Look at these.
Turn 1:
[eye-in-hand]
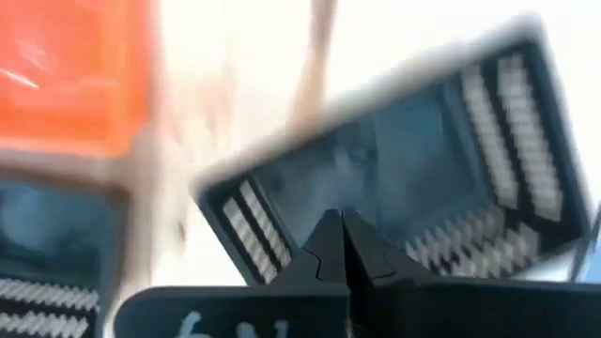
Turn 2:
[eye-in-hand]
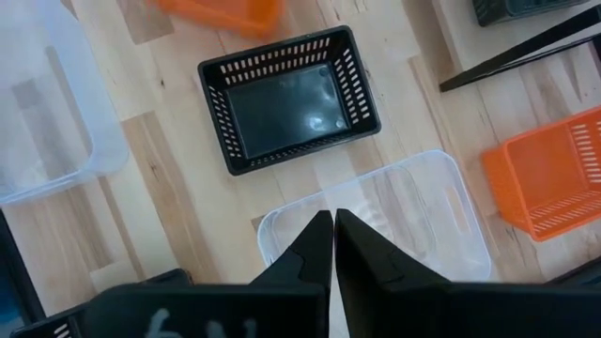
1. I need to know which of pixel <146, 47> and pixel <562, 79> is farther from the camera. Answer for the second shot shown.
pixel <562, 79>
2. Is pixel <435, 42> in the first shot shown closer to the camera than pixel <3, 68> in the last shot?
Yes
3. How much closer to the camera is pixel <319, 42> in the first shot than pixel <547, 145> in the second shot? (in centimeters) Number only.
17.2
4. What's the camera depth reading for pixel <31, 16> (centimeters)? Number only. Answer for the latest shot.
32.3
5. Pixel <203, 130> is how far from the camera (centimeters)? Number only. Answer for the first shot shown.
21.9
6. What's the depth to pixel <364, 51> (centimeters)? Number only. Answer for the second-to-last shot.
20.8
